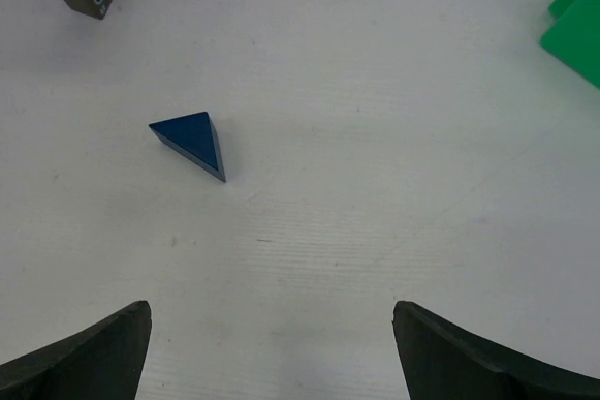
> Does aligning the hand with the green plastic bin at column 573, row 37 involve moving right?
Yes
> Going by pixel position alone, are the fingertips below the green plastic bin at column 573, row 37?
Yes
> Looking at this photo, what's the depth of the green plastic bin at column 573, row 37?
About 0.262 metres
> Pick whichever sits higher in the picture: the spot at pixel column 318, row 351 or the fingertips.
The fingertips
